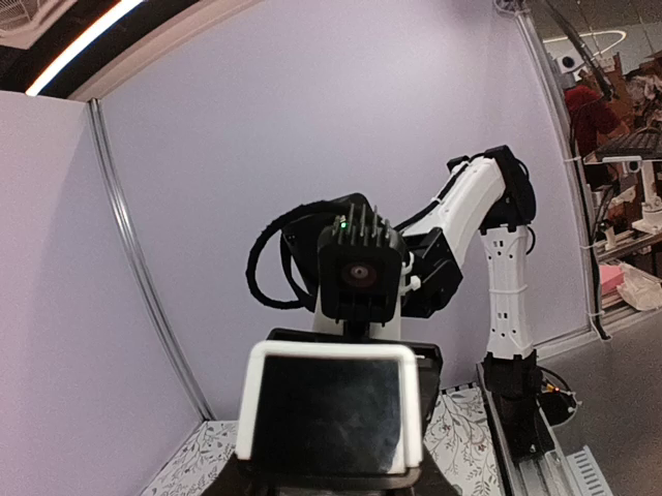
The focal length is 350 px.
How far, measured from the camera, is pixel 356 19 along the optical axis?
62.3 centimetres

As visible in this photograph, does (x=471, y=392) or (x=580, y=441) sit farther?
(x=471, y=392)

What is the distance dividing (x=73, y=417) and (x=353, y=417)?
2.448ft

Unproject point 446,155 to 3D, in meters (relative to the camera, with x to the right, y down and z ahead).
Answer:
(0.229, -0.170, 0.645)

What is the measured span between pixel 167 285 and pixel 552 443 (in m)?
0.89

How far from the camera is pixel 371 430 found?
6.1 cm

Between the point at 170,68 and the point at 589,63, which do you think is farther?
the point at 170,68

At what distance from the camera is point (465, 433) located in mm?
519

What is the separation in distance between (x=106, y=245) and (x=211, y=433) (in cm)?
53.5

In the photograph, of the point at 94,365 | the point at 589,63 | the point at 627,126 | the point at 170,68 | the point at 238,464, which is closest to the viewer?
the point at 238,464

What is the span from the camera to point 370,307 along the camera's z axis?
0.561ft

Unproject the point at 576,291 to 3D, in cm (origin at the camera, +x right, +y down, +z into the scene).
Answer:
(54.2, 10.6, 63.4)

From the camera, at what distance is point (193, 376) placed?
87.9 centimetres

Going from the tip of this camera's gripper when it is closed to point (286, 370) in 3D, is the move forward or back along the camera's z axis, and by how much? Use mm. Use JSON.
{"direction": "back", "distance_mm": 23}

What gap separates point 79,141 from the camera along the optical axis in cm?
72.1

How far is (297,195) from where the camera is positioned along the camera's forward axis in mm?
721

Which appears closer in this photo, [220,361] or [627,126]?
[627,126]

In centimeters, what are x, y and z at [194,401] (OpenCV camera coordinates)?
(-37.0, 44.1, 86.8)

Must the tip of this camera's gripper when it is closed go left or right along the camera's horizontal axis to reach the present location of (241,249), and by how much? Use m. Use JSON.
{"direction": "left", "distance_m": 0.193}

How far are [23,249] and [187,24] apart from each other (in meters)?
2.21

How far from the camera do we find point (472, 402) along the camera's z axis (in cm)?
59.5

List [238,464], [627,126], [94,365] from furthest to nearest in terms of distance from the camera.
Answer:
[94,365], [627,126], [238,464]

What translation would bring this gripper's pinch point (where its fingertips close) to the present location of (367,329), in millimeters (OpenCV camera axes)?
(24, 2, 120)

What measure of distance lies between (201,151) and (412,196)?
471 millimetres

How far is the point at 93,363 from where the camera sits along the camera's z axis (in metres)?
0.61

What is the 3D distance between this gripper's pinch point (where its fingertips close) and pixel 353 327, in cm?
12.0

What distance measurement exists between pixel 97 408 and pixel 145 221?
18.40 inches
